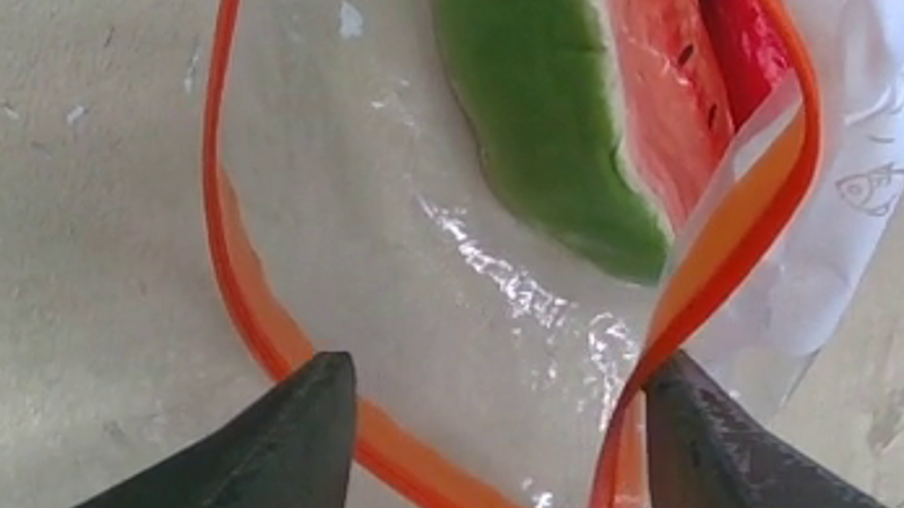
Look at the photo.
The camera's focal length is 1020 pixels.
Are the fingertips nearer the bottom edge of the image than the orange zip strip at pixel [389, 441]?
no
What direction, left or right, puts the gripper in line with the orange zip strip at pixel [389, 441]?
left
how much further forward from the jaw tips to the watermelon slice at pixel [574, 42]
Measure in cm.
7.3 cm
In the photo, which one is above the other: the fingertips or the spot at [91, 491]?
the fingertips
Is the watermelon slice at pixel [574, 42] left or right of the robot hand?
right
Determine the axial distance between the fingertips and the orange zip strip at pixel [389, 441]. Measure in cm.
2.7 cm
